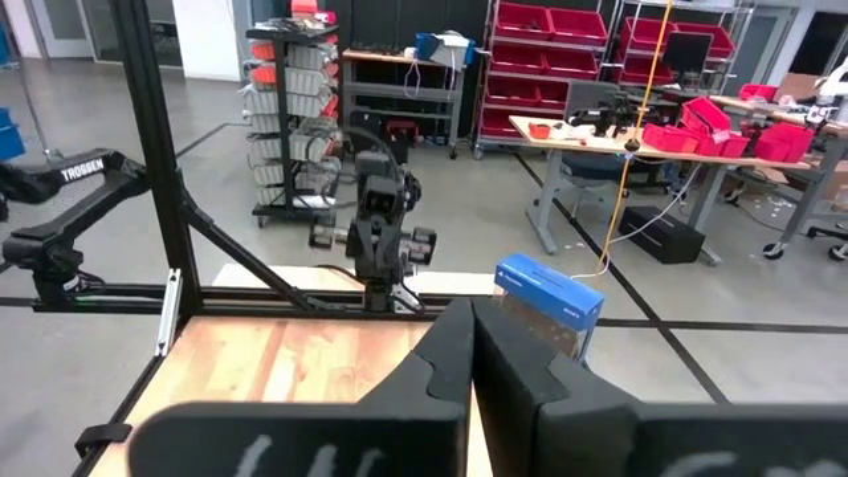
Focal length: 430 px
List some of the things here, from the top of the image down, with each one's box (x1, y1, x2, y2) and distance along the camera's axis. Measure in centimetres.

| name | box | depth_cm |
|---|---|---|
| red plastic bin | [549, 8, 608, 46] | 410.5 |
| red plastic bin | [621, 17, 677, 53] | 424.7 |
| red plastic bin | [676, 23, 735, 58] | 419.9 |
| black rolling rack | [246, 25, 338, 228] | 238.1 |
| black computer monitor | [662, 32, 714, 86] | 352.9 |
| red plastic bin | [492, 45, 545, 76] | 415.8 |
| red plastic bin | [543, 50, 598, 81] | 419.6 |
| red plastic bin | [615, 57, 673, 86] | 429.1 |
| red plastic bin | [486, 77, 541, 107] | 429.8 |
| red plastic bin | [738, 83, 778, 102] | 332.4 |
| red plastic bin | [538, 83, 568, 113] | 430.2 |
| red plastic bin | [681, 97, 731, 134] | 251.7 |
| red plastic bin | [643, 123, 698, 154] | 250.5 |
| blue bin | [0, 125, 25, 162] | 309.8 |
| black storage box | [619, 207, 705, 265] | 280.2 |
| blue cardboard box | [494, 254, 604, 362] | 65.7 |

